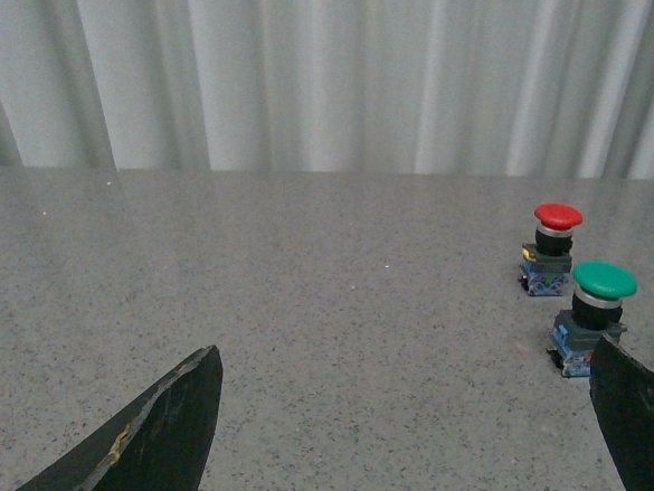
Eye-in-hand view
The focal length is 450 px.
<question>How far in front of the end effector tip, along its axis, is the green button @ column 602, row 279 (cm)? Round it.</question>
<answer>16 centimeters from the fingertips.</answer>
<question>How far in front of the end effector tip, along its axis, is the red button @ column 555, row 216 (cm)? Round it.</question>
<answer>26 centimeters from the fingertips.</answer>
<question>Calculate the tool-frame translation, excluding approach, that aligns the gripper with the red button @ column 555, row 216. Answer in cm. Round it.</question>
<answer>You'd move 15 centimeters right and 8 centimeters down.</answer>
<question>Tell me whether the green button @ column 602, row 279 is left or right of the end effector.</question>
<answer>Should be right.</answer>
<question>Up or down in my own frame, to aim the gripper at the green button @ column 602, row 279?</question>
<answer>It's down in the gripper's frame.</answer>
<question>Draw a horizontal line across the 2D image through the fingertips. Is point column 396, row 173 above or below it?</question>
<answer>Point column 396, row 173 appears above the fingertips in the 2D image.</answer>
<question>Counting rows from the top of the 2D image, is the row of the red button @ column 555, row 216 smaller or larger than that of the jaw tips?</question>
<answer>The row number is smaller for the red button @ column 555, row 216.</answer>
